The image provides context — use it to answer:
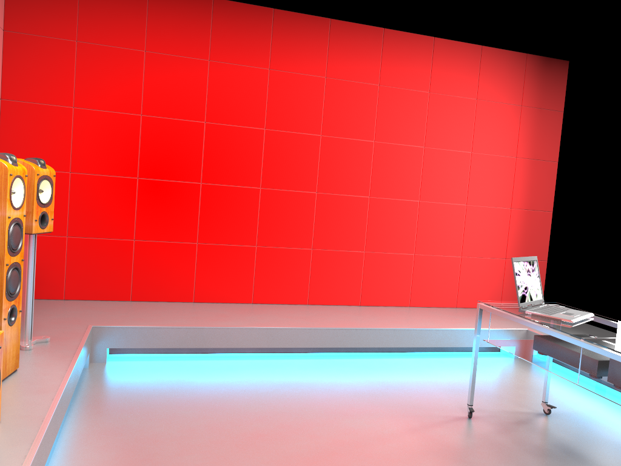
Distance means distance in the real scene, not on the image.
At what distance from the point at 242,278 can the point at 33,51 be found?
7.79 ft

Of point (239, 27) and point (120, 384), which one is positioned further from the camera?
point (239, 27)

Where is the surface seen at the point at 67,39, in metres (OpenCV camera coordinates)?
(-1.85, -1.47, 4.08)

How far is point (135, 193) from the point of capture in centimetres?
431

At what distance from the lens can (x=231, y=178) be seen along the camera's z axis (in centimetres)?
451

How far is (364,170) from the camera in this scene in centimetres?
483

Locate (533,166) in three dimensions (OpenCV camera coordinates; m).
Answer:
(2.20, -0.66, 5.32)

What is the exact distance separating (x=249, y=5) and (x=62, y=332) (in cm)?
290

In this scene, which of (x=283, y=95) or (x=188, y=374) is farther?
(x=283, y=95)

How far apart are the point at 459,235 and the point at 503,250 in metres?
0.51

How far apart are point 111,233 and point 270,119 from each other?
160 cm

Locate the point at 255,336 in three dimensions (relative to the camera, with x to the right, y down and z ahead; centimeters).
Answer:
(-39, 74, 386)

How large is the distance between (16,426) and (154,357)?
5.71 ft

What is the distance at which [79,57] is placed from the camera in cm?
411

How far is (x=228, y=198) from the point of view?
4.52m

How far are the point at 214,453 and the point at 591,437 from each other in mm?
2078

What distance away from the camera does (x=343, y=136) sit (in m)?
4.75

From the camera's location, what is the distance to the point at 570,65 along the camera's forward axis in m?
5.30

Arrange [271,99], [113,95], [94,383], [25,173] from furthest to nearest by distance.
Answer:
[271,99], [113,95], [94,383], [25,173]

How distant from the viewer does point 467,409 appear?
3161 millimetres

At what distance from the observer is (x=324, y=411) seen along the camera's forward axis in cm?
307

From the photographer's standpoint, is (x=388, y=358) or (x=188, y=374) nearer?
(x=188, y=374)

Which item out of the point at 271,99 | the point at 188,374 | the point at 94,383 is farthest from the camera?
the point at 271,99
